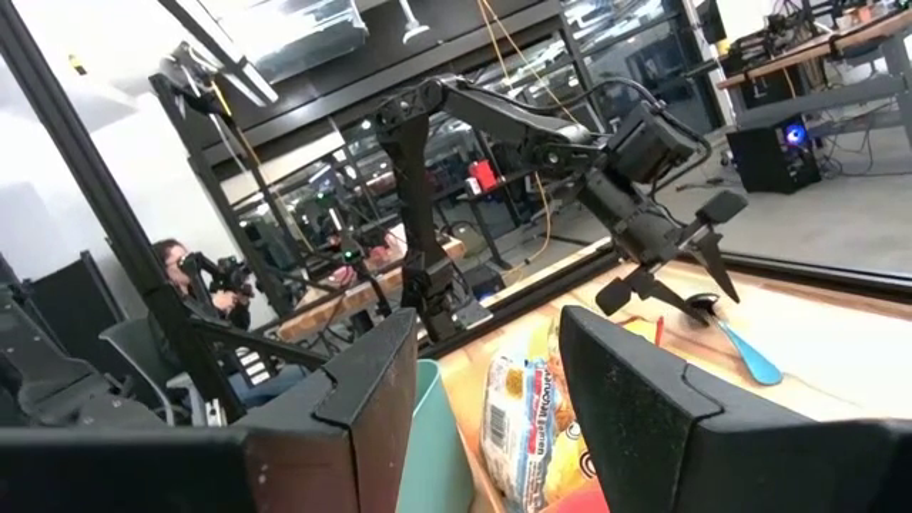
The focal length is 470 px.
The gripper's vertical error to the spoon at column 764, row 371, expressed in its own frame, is 18.0 centimetres down.
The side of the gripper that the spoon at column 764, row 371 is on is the right.
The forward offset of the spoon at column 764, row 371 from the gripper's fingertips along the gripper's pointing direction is 24.6 centimetres.
